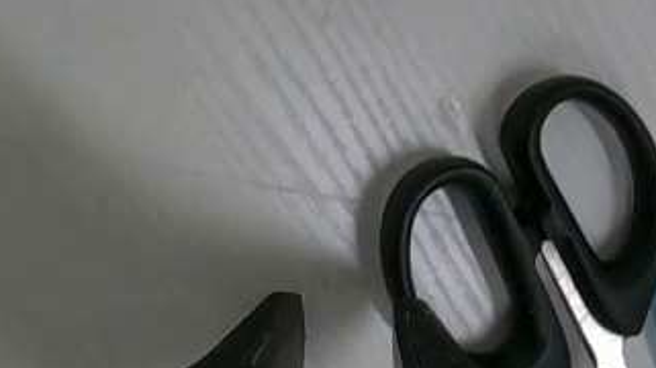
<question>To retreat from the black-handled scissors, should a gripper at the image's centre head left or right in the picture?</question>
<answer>left</answer>
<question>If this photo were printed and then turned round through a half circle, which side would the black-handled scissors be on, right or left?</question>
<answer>left</answer>
